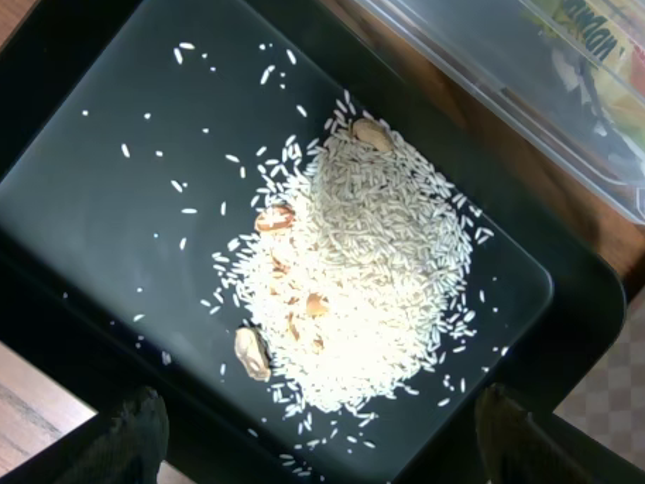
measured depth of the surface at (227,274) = 224 millimetres
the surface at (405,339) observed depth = 233 millimetres
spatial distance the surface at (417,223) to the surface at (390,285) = 33 millimetres
